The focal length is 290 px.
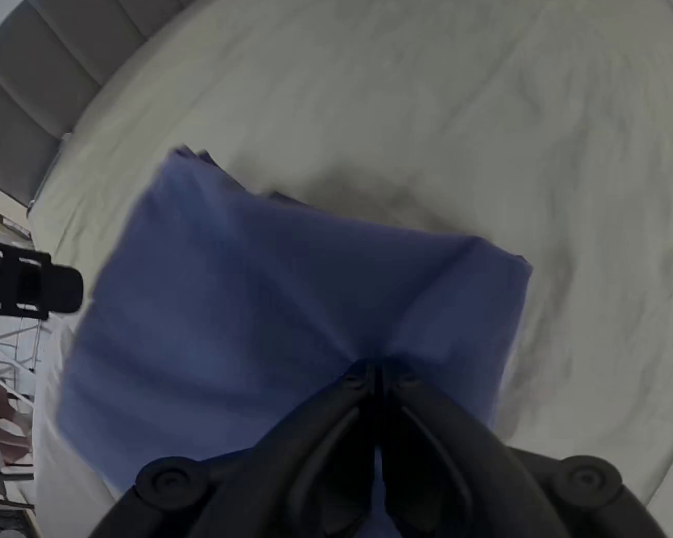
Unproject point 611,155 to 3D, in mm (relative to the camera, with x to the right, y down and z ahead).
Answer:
(168, -67, 116)

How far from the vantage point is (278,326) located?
5.86 inches

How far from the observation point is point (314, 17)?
240 mm

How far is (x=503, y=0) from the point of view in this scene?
0.18 m

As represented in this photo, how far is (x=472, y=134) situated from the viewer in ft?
0.48

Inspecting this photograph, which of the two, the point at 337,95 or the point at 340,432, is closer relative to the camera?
the point at 340,432

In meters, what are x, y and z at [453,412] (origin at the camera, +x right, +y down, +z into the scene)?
(0.031, 0.040, 0.070)

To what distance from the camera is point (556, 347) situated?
10.5 cm

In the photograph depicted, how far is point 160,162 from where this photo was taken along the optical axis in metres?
0.23

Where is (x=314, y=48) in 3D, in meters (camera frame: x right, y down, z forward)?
(-0.027, -0.198, 0.216)

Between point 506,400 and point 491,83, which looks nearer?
point 506,400

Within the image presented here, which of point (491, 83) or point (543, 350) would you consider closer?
point (543, 350)

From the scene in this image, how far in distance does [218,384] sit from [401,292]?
0.370 feet

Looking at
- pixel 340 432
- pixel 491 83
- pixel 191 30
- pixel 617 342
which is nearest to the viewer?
pixel 340 432

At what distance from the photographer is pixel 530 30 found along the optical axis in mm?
160

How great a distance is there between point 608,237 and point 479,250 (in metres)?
0.08

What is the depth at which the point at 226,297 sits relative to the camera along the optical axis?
0.529 ft

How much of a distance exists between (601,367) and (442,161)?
0.14 meters

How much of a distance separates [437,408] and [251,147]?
194 millimetres

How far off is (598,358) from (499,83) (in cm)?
18.2

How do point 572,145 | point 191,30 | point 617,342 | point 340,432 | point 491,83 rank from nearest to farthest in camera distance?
point 340,432, point 617,342, point 572,145, point 491,83, point 191,30

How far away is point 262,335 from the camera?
15.0 cm

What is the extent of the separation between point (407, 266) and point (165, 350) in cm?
15.7
